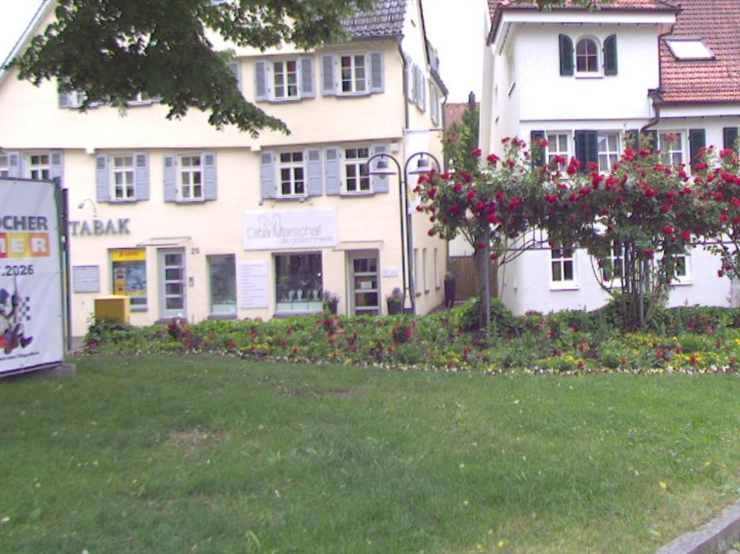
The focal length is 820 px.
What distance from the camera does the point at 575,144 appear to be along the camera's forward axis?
20.7 m

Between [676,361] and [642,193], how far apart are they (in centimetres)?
338

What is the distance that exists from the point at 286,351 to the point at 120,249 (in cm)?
1386

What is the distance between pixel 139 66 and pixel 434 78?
658 inches

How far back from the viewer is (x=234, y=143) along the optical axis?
73.3 ft

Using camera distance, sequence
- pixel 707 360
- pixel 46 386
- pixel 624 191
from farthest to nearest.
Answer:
pixel 624 191
pixel 707 360
pixel 46 386

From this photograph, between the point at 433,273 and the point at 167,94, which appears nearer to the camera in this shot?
the point at 167,94

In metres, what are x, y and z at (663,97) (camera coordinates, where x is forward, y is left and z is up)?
(20.45, -7.53, 4.43)

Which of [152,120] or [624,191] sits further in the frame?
[152,120]

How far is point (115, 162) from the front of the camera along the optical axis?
23496 millimetres

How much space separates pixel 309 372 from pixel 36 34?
696 centimetres

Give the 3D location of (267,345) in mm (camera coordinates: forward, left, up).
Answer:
(11393, 1361, -891)

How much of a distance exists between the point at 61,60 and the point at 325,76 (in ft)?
33.3

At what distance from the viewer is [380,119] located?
21408 mm

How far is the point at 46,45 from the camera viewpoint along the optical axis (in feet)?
35.7

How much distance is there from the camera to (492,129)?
29.5 m

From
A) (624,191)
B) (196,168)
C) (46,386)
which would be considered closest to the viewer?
(46,386)

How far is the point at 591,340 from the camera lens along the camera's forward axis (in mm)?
10583

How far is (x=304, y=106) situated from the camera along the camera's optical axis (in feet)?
71.4

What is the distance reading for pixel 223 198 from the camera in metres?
22.6

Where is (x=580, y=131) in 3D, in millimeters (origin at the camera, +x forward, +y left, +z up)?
(20618, -5406, 3583)

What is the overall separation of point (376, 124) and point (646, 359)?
13.8 metres

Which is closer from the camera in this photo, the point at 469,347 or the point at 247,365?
the point at 247,365
